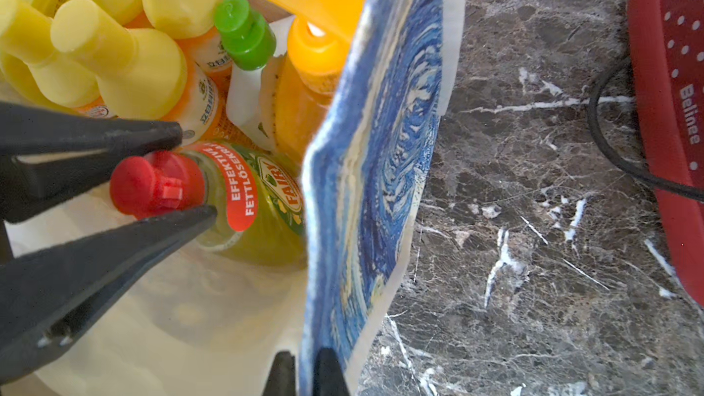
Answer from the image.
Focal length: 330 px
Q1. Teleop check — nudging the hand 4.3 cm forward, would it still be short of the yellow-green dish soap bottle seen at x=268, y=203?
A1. yes

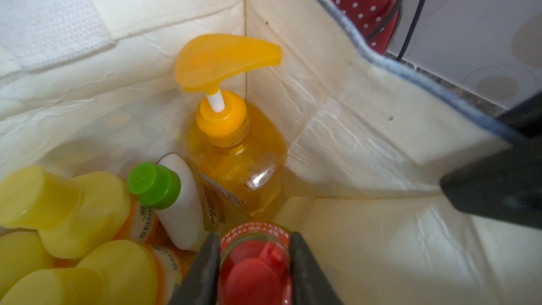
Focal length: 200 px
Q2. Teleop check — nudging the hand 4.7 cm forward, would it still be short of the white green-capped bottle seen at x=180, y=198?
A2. yes

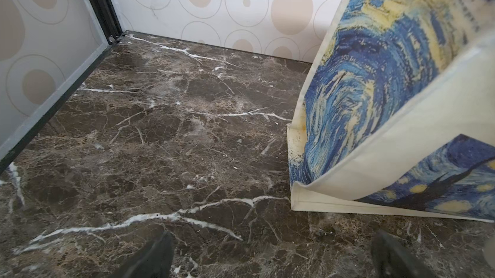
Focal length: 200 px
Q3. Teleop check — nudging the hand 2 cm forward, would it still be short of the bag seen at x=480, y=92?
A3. yes

